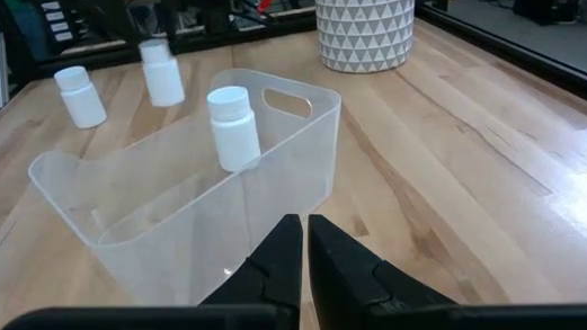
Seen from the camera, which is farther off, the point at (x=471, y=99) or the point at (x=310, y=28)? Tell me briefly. That would be the point at (x=310, y=28).
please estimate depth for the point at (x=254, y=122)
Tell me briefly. Approximately 33.5 centimetres.
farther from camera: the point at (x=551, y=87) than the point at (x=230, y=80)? Yes.
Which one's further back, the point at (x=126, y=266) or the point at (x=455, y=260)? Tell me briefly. The point at (x=455, y=260) is further away.
